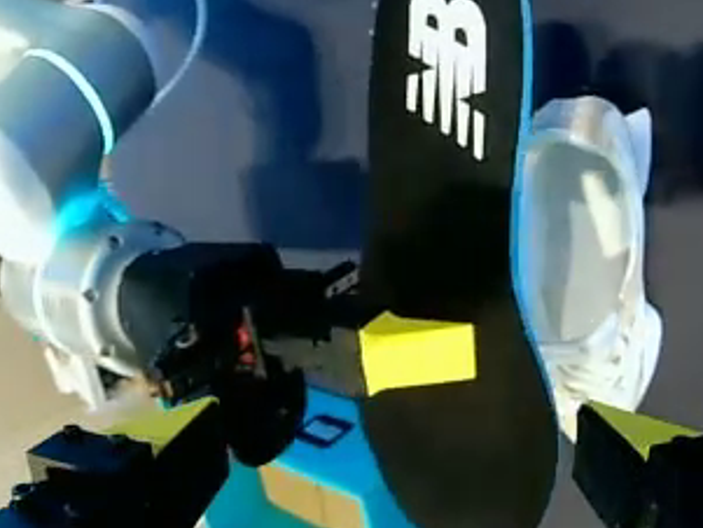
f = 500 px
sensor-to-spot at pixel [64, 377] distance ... 167.1 centimetres
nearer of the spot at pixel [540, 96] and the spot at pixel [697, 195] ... the spot at pixel [697, 195]
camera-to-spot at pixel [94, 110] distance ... 28.9 centimetres
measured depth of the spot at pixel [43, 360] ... 214.2 centimetres
